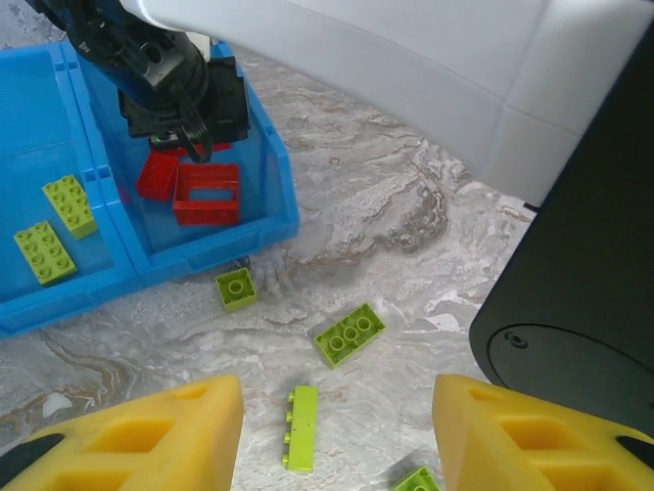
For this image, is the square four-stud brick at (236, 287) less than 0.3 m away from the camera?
No.
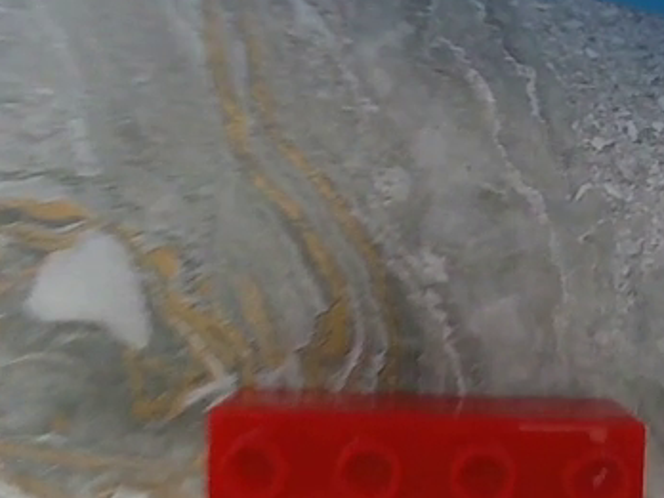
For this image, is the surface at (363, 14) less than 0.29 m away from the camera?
Yes.
